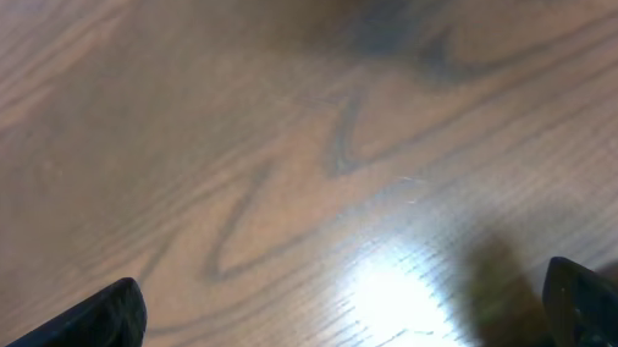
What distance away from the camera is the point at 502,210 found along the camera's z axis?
25.6cm

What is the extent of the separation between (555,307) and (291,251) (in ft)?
0.756

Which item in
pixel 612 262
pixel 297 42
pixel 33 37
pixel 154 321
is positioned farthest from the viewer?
pixel 33 37

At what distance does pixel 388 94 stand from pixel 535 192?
0.116m

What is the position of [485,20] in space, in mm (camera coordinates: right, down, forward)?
(117, -102, 251)

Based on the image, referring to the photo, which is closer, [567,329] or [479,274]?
[567,329]

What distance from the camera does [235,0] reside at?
30.8 cm

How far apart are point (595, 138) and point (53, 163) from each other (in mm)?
440

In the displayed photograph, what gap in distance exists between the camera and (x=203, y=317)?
0.337 metres

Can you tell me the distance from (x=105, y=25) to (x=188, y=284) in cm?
23.5

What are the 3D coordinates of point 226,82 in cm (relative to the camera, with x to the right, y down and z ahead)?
(-6.5, -7.2, 31.5)

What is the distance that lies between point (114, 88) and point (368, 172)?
0.768ft

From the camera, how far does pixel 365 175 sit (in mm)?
285

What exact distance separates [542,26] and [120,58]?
13.00 inches

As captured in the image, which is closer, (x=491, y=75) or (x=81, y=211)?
(x=491, y=75)

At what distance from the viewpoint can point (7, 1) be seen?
1.262ft

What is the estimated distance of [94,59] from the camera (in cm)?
35.6

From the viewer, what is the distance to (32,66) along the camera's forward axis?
38.0cm

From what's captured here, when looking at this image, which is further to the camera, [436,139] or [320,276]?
[320,276]

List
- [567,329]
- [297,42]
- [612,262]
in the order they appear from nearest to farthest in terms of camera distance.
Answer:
[567,329] < [612,262] < [297,42]

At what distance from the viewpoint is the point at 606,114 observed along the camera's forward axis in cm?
23.3

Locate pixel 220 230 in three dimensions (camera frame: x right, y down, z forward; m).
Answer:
(-0.071, 0.045, 0.326)

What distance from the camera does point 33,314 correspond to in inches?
15.68
